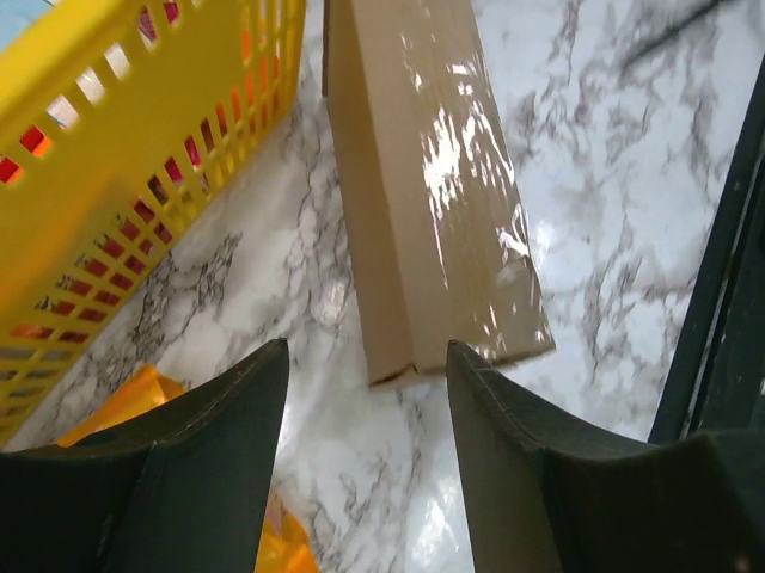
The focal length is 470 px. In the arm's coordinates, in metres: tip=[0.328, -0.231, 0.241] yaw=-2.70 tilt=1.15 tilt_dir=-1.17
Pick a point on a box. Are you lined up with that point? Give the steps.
Box: at (445, 273)
Where the gripper would land if lowered straight down: (351, 394)
Error right in the image ≈ 0.035 m
Error up in the image ≈ 0.039 m
Image right, in the arm's axes = (cos(yaw), sin(yaw)) = (cos(-2.70), sin(-2.70)) = (-0.904, -0.427)
Image up, in the arm's axes = (-sin(yaw), cos(yaw)) = (0.427, -0.904)
Move = error right * image right + error up * image up = 0.035 * (-0.904, -0.427) + 0.039 * (0.427, -0.904) = (-0.015, -0.050) m
Target = tip + move = (0.328, -0.231) + (-0.015, -0.050) = (0.313, -0.281) m
Distance to move = sqrt((-0.015)^2 + (-0.050)^2) = 0.052 m
Lined up (within 0.02 m)? 0.052 >= 0.02, so no
